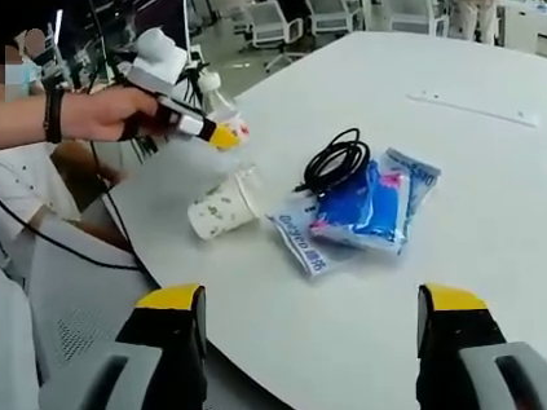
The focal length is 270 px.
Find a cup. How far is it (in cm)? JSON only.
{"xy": [226, 207], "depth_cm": 32.2}
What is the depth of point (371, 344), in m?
0.21
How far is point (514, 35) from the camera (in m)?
2.01
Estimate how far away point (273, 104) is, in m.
0.65
